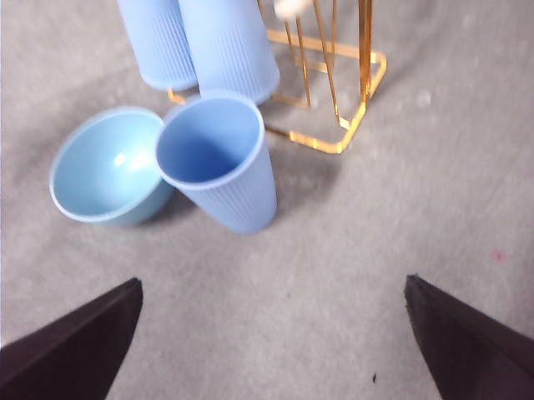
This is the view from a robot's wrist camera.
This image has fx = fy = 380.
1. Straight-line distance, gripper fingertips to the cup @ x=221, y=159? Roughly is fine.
0.23m.
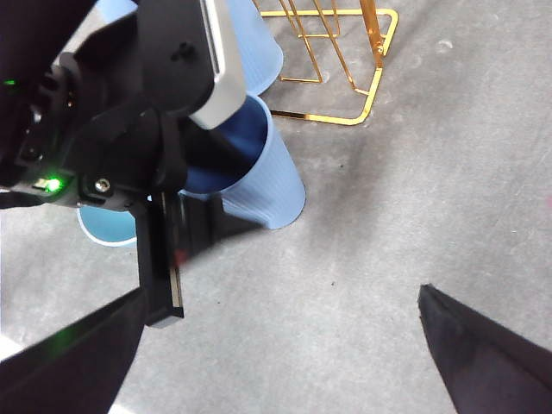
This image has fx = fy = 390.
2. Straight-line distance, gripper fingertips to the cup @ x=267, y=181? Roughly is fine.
0.15m.
